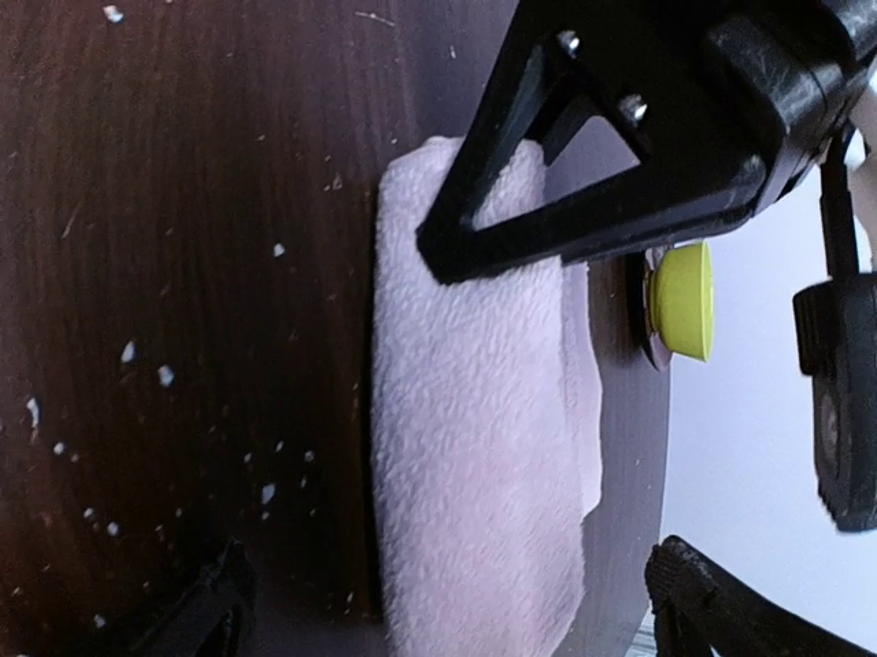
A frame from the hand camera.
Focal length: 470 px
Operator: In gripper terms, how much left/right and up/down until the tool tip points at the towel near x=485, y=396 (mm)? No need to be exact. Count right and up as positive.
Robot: (7, 31)
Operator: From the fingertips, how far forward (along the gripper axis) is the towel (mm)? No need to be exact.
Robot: 26
